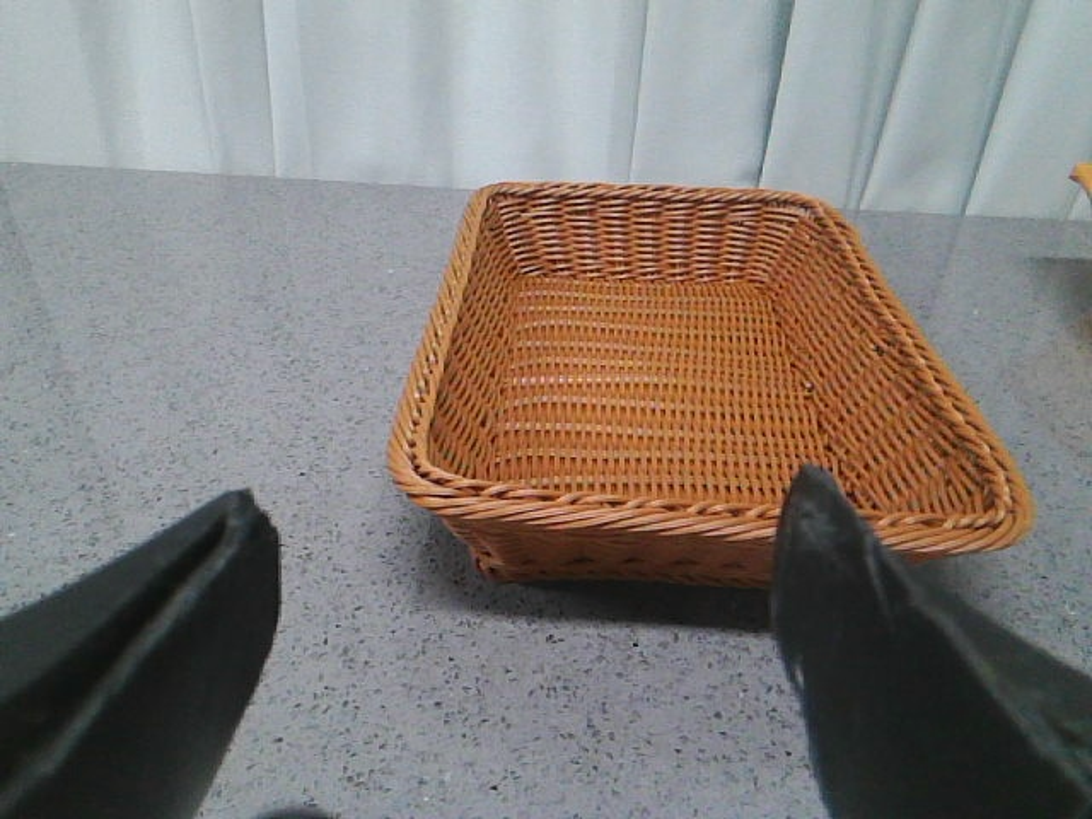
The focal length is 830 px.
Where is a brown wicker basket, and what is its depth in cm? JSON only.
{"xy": [642, 350], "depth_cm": 50.5}
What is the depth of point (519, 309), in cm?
54.4
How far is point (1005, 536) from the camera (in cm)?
29.5
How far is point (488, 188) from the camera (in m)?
0.57
